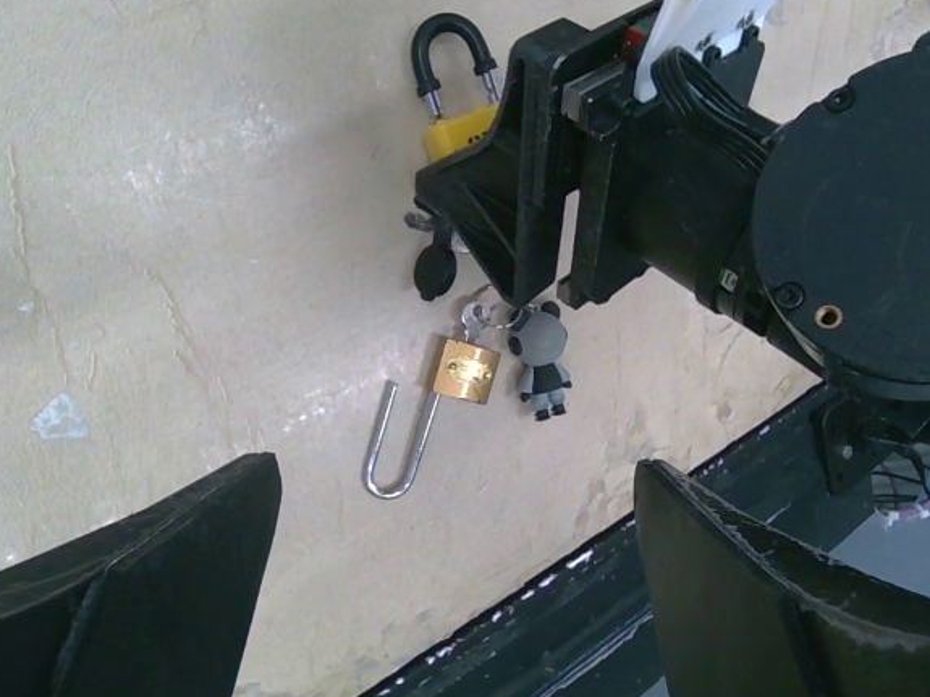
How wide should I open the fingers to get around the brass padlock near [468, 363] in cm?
3
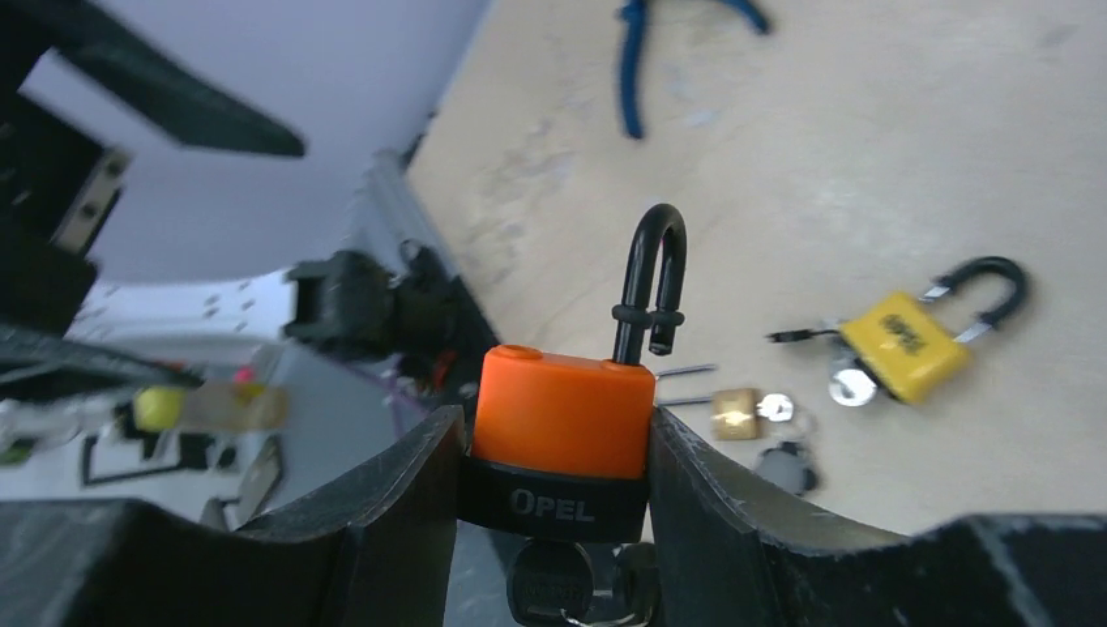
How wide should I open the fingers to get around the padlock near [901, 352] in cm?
4
